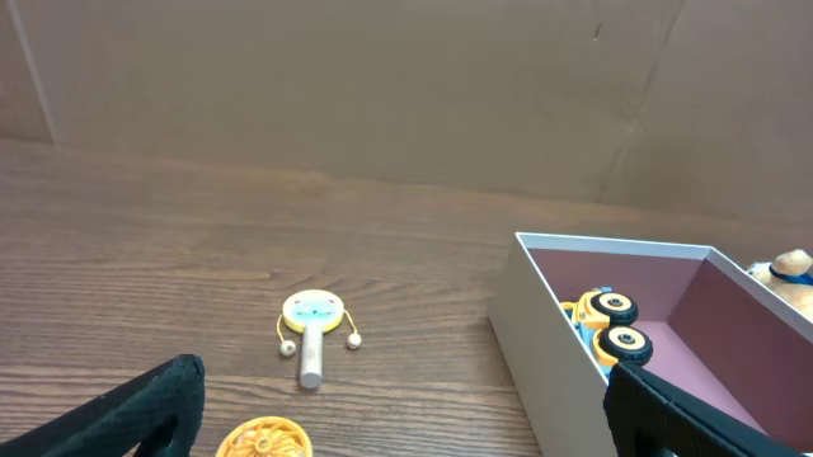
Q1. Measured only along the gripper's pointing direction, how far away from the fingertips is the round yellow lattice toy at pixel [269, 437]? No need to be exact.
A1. The round yellow lattice toy at pixel [269, 437]: 8 centimeters.

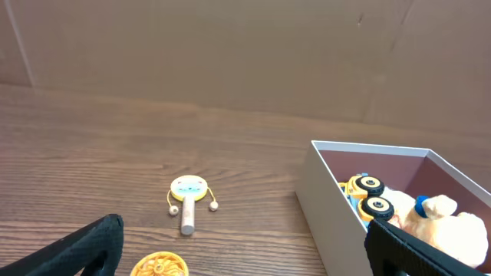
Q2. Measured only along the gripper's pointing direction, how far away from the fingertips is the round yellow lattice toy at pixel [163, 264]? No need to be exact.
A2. The round yellow lattice toy at pixel [163, 264]: 8 centimeters.

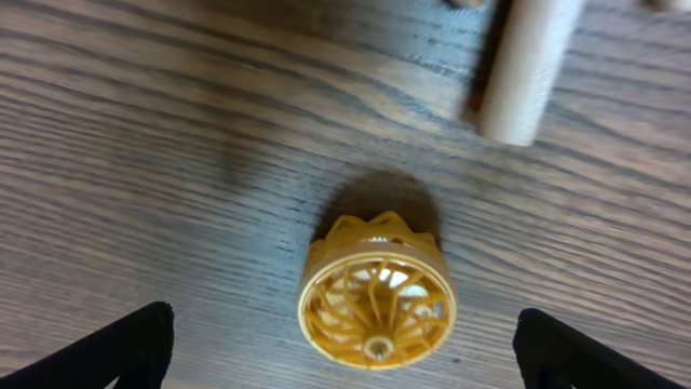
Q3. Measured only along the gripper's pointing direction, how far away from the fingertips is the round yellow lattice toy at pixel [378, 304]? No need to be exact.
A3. The round yellow lattice toy at pixel [378, 304]: 1 centimeter.

